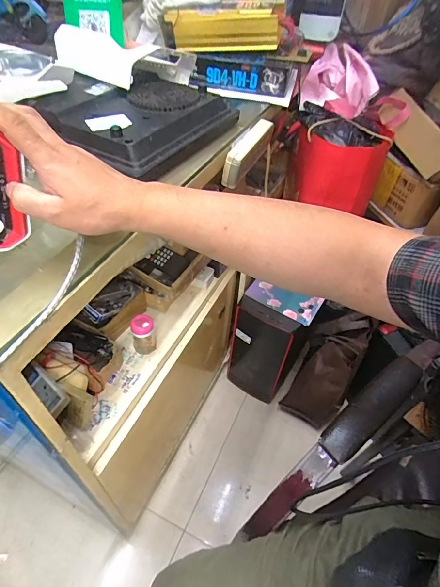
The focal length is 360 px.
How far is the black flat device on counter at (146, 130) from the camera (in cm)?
59.1
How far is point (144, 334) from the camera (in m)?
0.687
